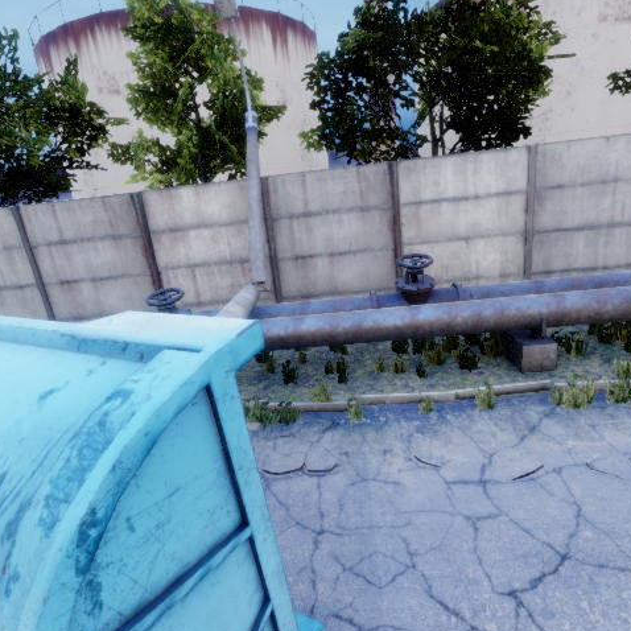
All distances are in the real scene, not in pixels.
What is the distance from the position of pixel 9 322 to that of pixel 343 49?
12.9 m

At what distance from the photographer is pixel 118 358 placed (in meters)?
2.48

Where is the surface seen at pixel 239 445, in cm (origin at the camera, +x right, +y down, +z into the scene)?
(-41, 70, 230)

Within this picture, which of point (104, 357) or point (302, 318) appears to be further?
point (302, 318)

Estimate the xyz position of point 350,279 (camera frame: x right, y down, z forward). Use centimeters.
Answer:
(83, -87, 1003)

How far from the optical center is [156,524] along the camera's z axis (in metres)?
1.86

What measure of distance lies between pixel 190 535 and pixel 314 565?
258 centimetres

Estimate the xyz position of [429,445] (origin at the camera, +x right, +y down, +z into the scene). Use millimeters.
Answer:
(1505, 1714, 5622)

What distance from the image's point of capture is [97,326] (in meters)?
2.69

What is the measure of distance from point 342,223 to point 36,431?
27.0ft

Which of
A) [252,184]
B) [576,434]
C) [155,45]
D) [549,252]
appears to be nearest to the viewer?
[576,434]

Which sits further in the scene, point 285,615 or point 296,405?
point 296,405

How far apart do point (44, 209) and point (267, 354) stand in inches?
246

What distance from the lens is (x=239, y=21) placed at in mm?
66450

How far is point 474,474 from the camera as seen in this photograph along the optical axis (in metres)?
5.12

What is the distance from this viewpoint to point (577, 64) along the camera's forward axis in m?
62.6

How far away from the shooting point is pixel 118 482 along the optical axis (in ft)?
5.35

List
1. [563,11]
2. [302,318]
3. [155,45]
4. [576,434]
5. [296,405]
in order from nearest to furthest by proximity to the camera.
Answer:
[576,434], [296,405], [302,318], [155,45], [563,11]

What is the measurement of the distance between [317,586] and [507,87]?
15.0m

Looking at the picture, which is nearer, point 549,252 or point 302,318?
point 302,318

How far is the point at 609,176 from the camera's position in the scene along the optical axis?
909cm

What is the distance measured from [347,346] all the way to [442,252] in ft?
10.2

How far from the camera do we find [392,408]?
6701 mm
